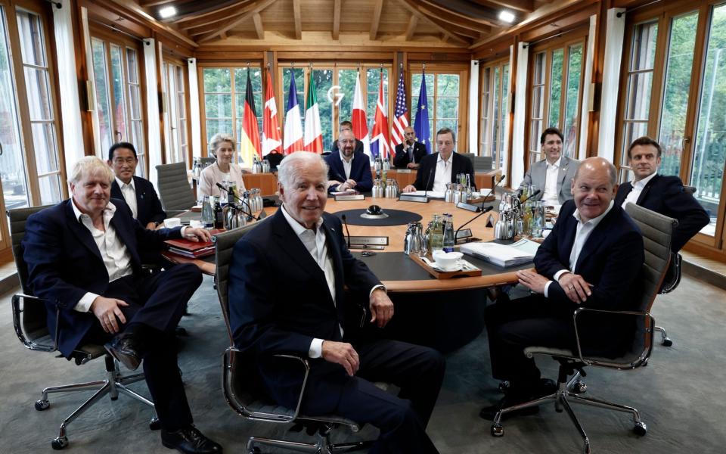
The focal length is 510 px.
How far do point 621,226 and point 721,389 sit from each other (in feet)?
4.16

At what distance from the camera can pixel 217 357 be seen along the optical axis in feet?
9.76

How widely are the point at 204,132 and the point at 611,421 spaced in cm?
848

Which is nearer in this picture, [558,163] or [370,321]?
[370,321]

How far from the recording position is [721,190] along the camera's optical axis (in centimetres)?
425

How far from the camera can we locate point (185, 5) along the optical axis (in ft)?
22.3

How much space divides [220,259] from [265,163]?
5220 mm

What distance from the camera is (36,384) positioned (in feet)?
8.62

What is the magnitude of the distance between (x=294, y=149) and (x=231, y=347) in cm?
748

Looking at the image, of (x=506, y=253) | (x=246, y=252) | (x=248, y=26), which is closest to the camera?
(x=246, y=252)

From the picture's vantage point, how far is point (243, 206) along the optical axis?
3.14m

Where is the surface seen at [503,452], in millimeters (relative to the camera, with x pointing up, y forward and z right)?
(-922, 2080, 573)

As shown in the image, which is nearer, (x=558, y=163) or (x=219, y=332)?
(x=219, y=332)

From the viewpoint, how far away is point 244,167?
307 inches

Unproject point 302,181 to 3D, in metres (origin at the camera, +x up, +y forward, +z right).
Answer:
(0.16, 1.83, -0.22)

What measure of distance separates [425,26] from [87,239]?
8.05m

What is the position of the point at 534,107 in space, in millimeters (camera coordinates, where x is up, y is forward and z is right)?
(1767, 7555, 2541)

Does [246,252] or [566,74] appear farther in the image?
[566,74]

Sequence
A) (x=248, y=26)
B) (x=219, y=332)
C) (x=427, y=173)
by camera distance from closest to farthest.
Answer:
1. (x=219, y=332)
2. (x=427, y=173)
3. (x=248, y=26)

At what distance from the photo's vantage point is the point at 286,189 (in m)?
1.86

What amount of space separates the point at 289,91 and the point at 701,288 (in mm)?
7080

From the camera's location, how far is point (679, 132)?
471cm

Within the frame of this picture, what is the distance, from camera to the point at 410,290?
80.4 inches
